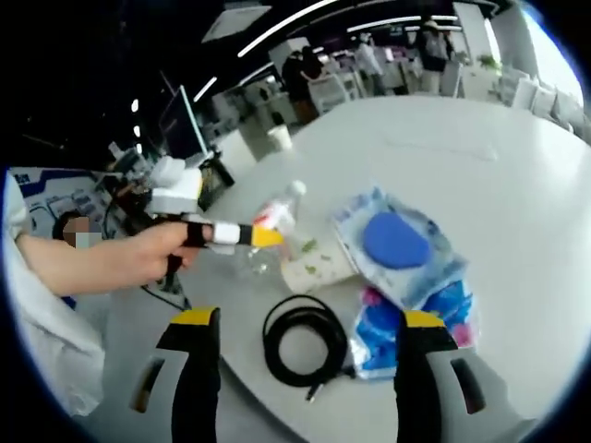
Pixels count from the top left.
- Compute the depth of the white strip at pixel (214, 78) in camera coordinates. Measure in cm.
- 351.3 centimetres
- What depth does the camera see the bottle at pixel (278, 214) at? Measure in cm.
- 29.0 centimetres
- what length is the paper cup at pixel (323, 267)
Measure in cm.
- 7.9 centimetres
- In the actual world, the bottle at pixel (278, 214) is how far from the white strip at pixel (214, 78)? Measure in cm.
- 537.7 centimetres
